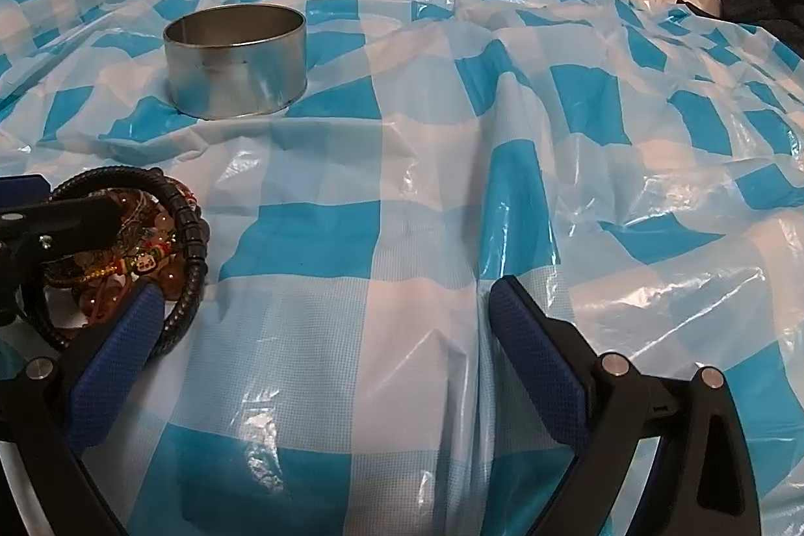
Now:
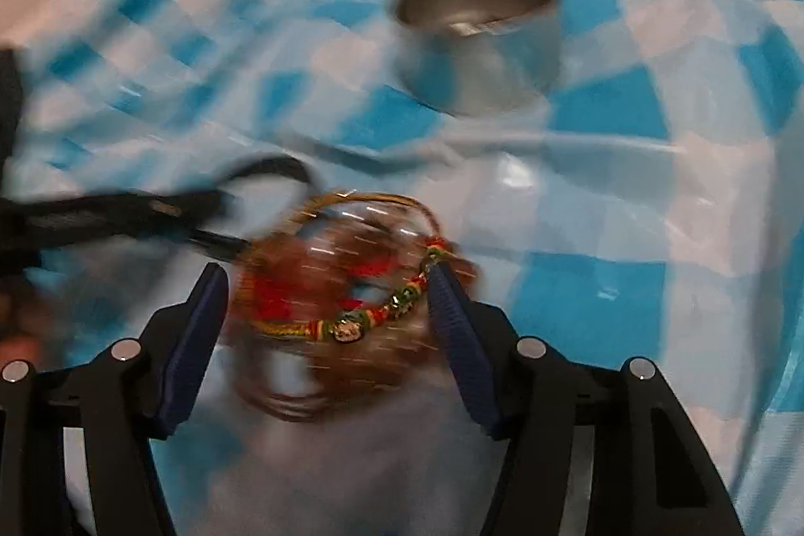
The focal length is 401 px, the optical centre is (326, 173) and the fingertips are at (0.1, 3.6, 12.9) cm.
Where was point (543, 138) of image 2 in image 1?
[270, 121]
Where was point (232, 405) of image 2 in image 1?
[20, 329]
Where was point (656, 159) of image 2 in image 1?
[368, 133]
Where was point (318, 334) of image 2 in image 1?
[84, 279]
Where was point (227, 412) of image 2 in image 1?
[17, 336]
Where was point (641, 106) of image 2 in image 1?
[360, 101]
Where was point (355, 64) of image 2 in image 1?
[133, 85]
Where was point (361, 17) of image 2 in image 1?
[145, 51]
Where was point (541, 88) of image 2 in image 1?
[285, 101]
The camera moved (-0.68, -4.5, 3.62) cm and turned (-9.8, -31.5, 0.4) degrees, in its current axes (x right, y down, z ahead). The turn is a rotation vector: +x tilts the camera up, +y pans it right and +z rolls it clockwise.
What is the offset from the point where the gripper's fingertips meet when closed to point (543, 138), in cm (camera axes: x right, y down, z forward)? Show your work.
Same point in image 1: (270, 121)
Lens distortion: large, but it mostly cancels out here
Corrected for the turn = (270, 121) rotated by (9.8, 31.5, -0.4) degrees = (503, 39)
Shift in y = 39 − 138 = -99 px
Pixels from centre = 39 − 173 = -134 px
Depth = (focal length × move down − pixels from centre × move ahead) / shift = (401 × (-4.5) − (-134) × 3.62) / (-99) = (-1804.5 − (-485.08)) / (-99) = -1319.42 / (-99) = 13.3 cm
Right of the camera ≈ 8.1 cm
Down from the camera ≈ -1.3 cm
Offset = (right, down, depth) − fingertips = (8.1, -1.3, 13.3) − (0.1, 3.6, 12.9) = (8.0, -4.9, 0.4) cm
Between the fingers? no
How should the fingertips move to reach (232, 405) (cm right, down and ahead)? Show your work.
Same point in image 1: (20, 329)
Lens distortion: large, but it mostly cancels out here
Corrected for the turn = (20, 329) rotated by (9.8, 31.5, -0.4) degrees = (292, 232)
Shift in y = 232 − 405 = -173 px
Pixels from centre = 232 − 173 = 59 px
Depth = (focal length × move down − pixels from centre × move ahead) / shift = (401 × (-4.5) − 59 × 3.62) / (-173) = (-1804.5 − 213.58) / (-173) = -2018.08 / (-173) = 11.7 cm
Right of the camera ≈ -3.2 cm
Down from the camera ≈ 7.9 cm
Offset = (right, down, depth) − fingertips = (-3.2, 7.9, 11.7) − (0.1, 3.6, 12.9) = (-3.3, 4.3, -1.2) cm
Between the fingers? no
